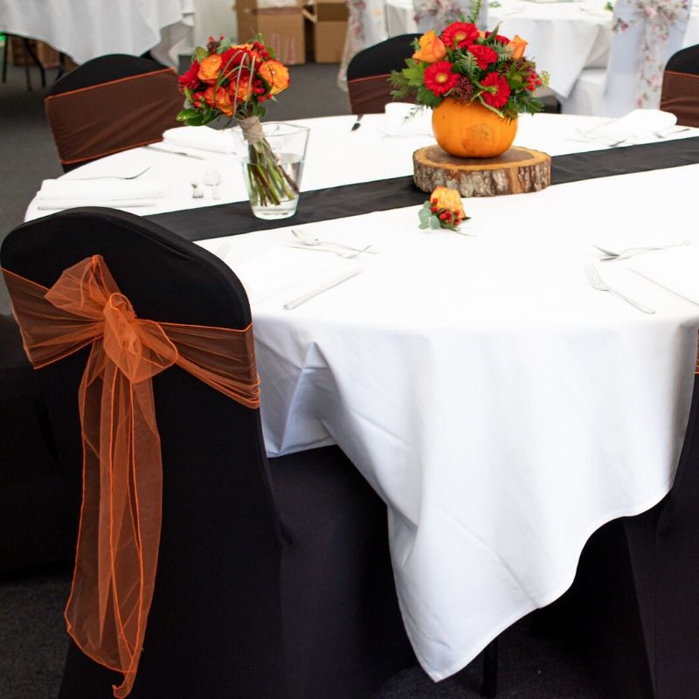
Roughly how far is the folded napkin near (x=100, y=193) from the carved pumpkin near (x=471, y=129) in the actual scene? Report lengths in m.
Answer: Somewhere around 0.739 metres.
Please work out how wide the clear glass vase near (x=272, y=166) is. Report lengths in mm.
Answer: The clear glass vase near (x=272, y=166): about 112 millimetres.
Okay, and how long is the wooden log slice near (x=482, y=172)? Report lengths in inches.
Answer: That's around 10.7 inches.
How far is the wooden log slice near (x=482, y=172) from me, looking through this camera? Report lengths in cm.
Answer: It's about 272.2 centimetres away.
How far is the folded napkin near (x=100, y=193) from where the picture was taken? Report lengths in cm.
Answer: I'd estimate 271.0 centimetres.
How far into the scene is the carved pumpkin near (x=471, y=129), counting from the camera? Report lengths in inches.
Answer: Depth: 106.6 inches.
